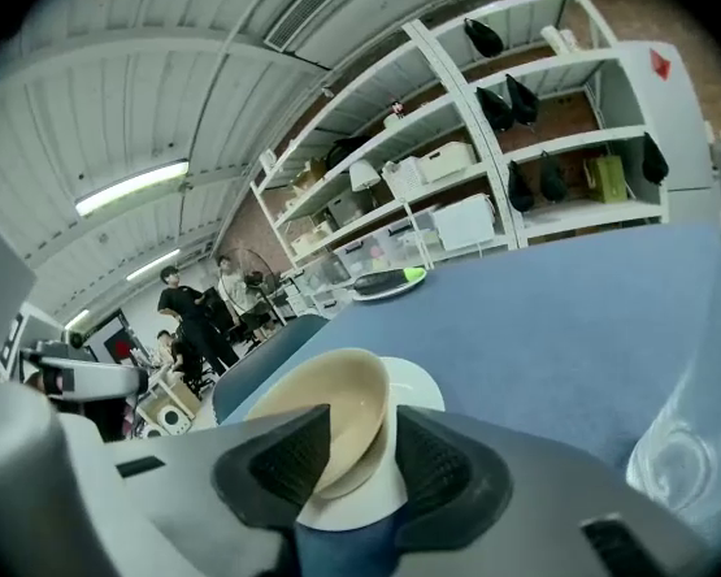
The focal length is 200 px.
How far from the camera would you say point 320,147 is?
158.9 cm

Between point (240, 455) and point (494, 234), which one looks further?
point (494, 234)

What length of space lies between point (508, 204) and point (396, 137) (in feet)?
2.558

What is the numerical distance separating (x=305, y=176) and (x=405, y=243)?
1.002 meters

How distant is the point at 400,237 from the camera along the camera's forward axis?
4.065 feet

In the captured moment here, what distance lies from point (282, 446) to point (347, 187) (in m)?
2.140

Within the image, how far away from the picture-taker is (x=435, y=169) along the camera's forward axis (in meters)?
0.946

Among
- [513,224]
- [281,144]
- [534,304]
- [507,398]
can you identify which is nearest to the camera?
[507,398]

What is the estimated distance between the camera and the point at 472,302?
8.80 inches

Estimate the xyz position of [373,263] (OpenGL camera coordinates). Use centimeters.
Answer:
(10.0, 19.6, -151.1)

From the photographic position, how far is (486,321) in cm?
18.1

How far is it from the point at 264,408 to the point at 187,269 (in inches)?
233.17

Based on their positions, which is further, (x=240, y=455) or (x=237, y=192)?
(x=237, y=192)

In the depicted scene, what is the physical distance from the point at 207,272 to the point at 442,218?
18.633 ft

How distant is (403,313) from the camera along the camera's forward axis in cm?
28.3

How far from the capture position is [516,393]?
10.1 cm

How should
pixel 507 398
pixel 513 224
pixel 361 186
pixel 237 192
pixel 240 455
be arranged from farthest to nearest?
pixel 237 192, pixel 361 186, pixel 513 224, pixel 507 398, pixel 240 455

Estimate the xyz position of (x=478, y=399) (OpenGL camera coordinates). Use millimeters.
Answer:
(84, -77, -113)

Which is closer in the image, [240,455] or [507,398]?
[240,455]

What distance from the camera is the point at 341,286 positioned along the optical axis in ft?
5.854

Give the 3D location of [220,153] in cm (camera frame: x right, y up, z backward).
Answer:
(-185.5, 183.6, -204.9)

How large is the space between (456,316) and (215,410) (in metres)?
0.414

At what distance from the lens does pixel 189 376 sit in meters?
2.124
